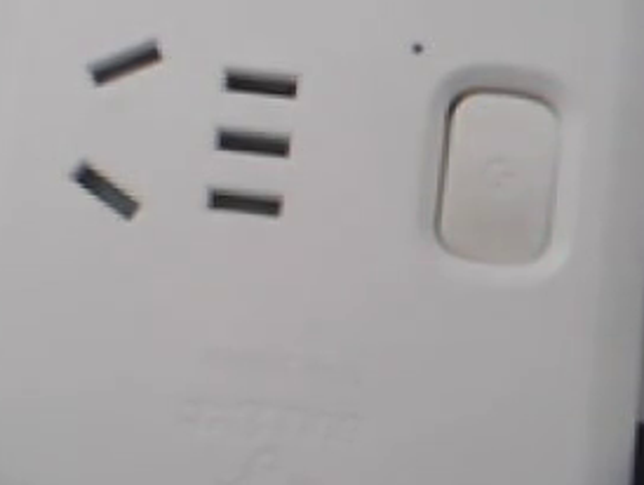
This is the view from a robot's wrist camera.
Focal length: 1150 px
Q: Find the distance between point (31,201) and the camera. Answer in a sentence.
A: I'd say 10.8 centimetres.
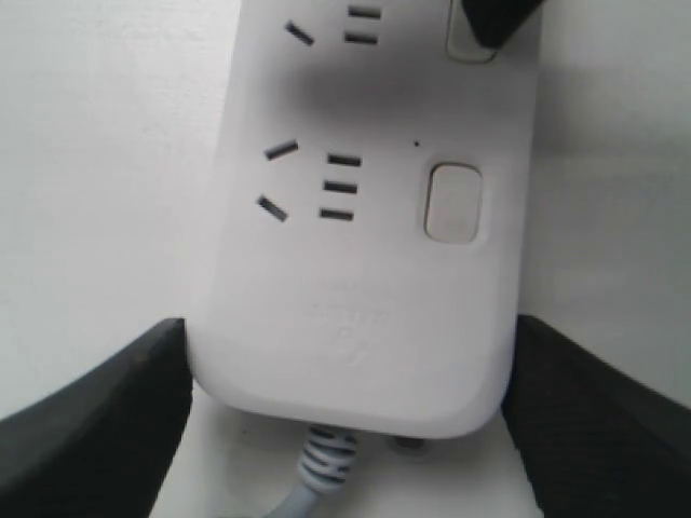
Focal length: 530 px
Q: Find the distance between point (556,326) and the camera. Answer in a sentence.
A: I'd say 14.1 centimetres.
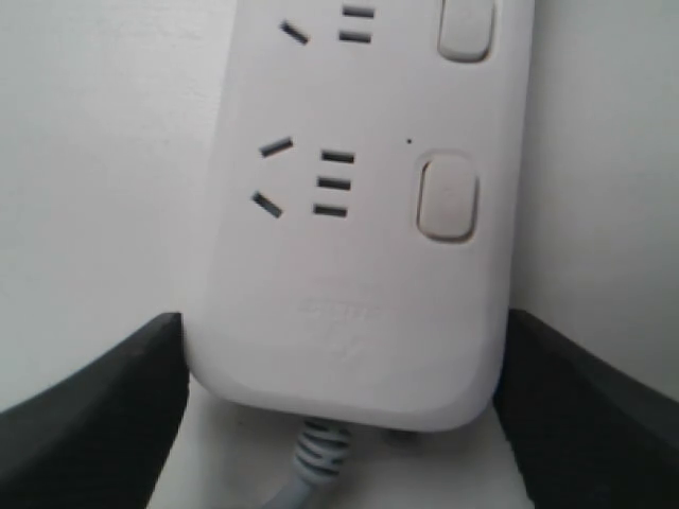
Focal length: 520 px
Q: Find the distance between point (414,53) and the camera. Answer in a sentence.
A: I'd say 11.4 centimetres.
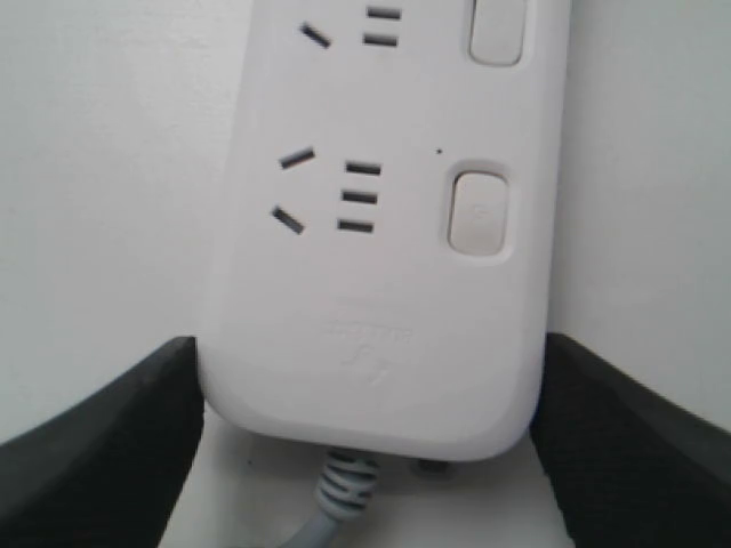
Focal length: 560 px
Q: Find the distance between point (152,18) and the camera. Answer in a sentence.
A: I'd say 15.6 centimetres.
